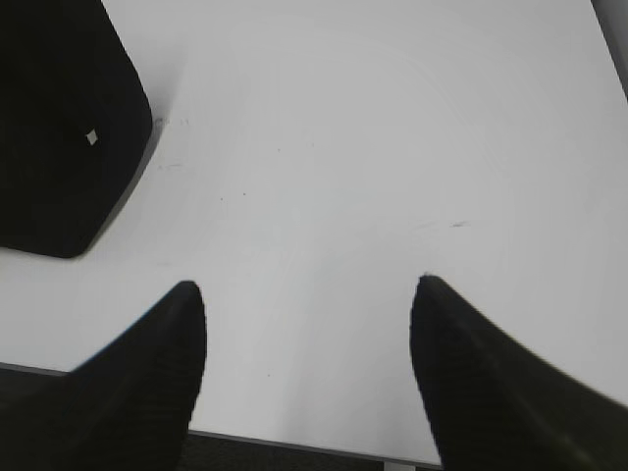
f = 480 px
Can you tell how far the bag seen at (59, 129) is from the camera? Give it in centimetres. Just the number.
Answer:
35
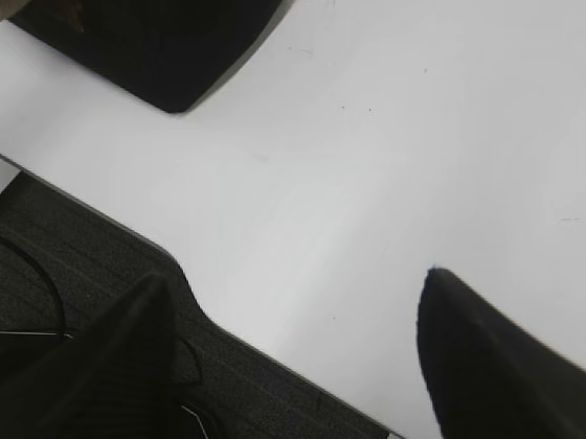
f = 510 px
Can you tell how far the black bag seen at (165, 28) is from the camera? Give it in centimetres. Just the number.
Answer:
32
